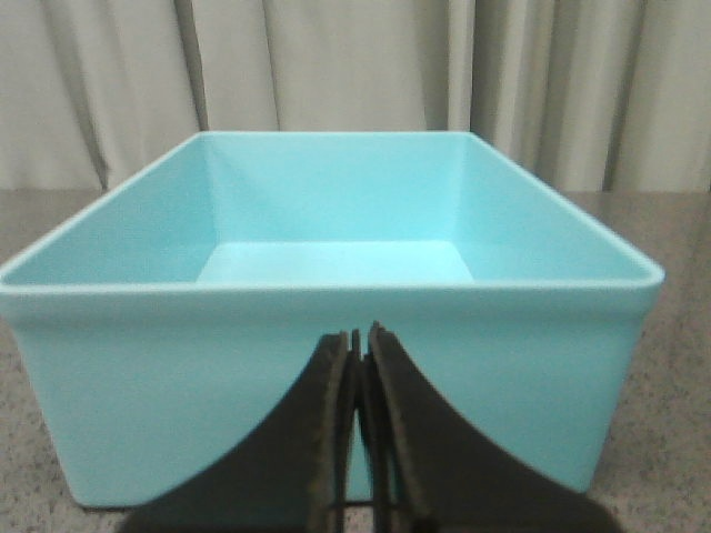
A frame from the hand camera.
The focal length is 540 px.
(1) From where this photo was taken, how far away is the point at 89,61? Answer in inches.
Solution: 24.9
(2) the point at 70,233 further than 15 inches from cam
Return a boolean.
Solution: false
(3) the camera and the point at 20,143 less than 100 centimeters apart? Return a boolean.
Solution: true
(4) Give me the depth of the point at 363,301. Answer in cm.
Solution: 18.7
